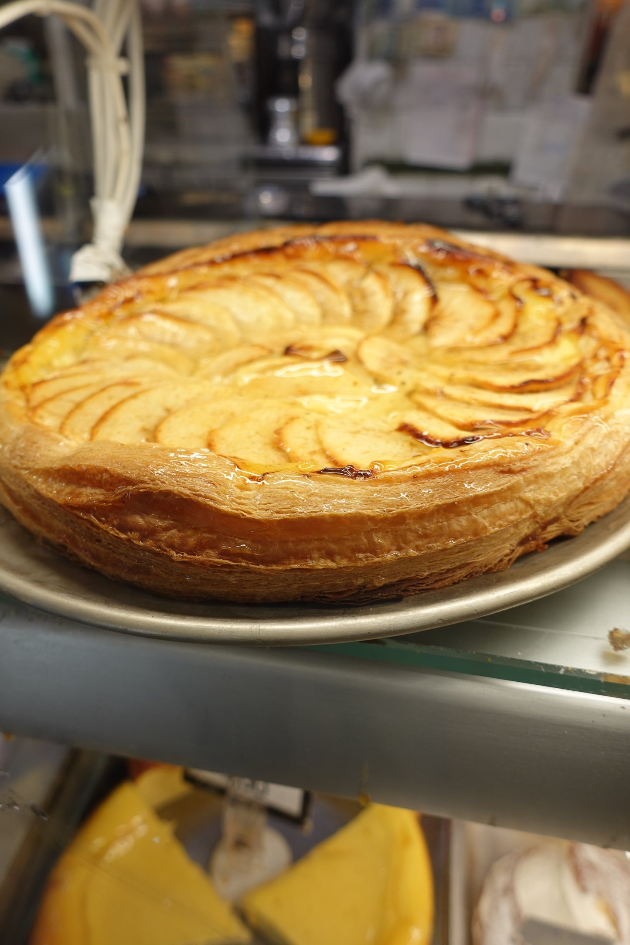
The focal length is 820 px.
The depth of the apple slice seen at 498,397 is 33.1 centimeters.
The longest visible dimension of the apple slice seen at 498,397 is 6.3 centimeters.
